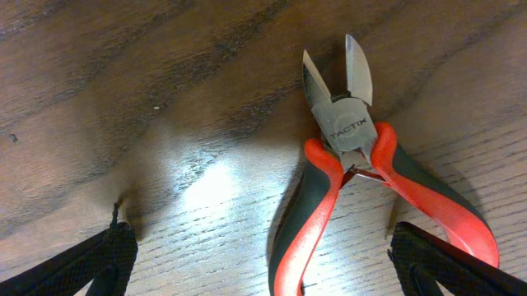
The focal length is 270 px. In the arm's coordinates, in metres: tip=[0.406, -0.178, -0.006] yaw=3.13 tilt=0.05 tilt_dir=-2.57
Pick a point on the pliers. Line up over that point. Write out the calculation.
Pliers: pixel (352, 134)
Where the gripper would land: (260, 234)
Error right in the image ≈ 0.023 m
Error up in the image ≈ 0.044 m
Image right, in the arm's axes = (cos(yaw), sin(yaw)) = (cos(3.13), sin(3.13)) = (-1.000, 0.012)
Image up, in the arm's axes = (-sin(yaw), cos(yaw)) = (-0.012, -1.000)
Move = error right · image right + error up · image up = 0.023 · (-1.000, 0.012) + 0.044 · (-0.012, -1.000) = (-0.024, -0.044) m
Target = tip + move = (0.406, -0.178) + (-0.024, -0.044) = (0.382, -0.222) m
Distance to move = √((-0.024)² + (-0.044)²) = 0.050 m
Already lined up (within 0.02 m)? 0.050 ≥ 0.02, so no
